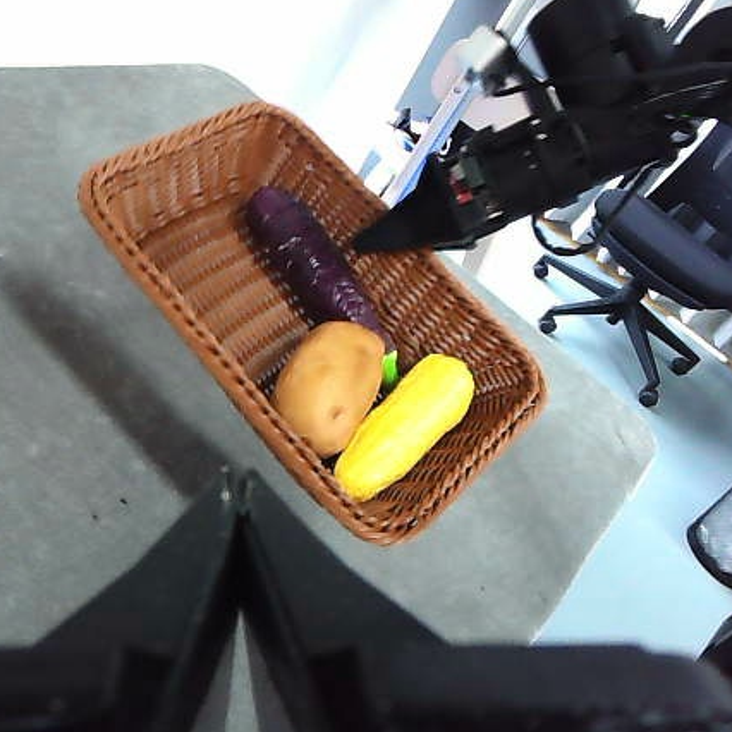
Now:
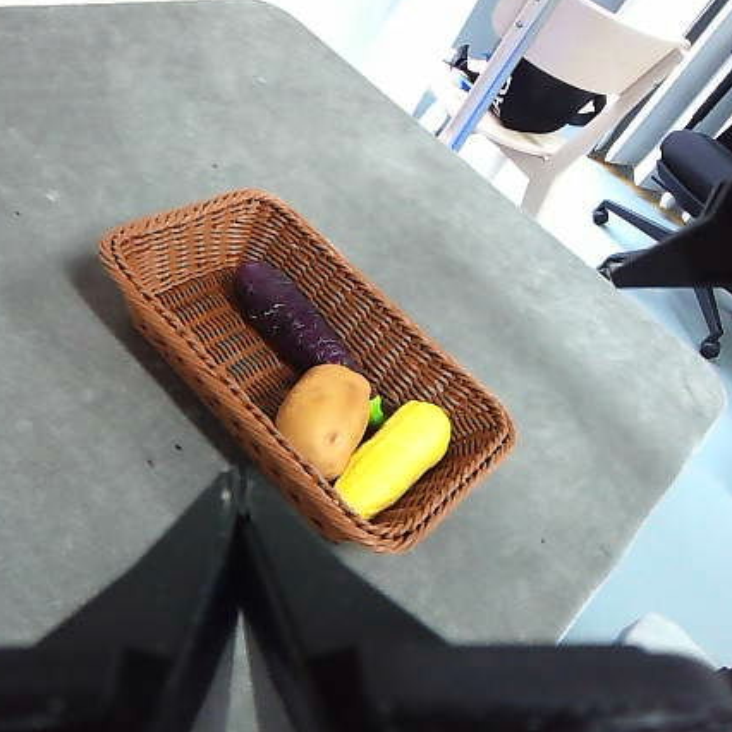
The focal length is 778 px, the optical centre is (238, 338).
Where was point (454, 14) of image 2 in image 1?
[395, 80]
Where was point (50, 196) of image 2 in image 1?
out of view
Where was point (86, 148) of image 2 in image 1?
[36, 206]
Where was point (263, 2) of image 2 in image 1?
[211, 67]
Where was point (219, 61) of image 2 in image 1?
[168, 122]
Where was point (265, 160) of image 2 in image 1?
hidden
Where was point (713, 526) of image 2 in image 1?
[658, 572]
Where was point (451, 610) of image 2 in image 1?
hidden
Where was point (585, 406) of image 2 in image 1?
[522, 454]
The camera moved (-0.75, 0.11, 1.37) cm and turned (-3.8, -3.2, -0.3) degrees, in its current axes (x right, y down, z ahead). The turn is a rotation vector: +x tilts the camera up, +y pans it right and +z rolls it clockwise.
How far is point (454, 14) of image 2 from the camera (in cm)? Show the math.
In image 1: (395, 80)
Lens distortion: small
With the camera's turn undone = (395, 80) rotated by (3.8, 3.2, 0.3) degrees = (447, 18)
Shift in x = 447 − 454 = -7 px, too small to triangulate
Depth by eye ≈ 155.4 cm
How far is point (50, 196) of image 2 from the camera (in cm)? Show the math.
In image 1: out of view, so can't triangulate
Depth by eye ≈ 64.9 cm
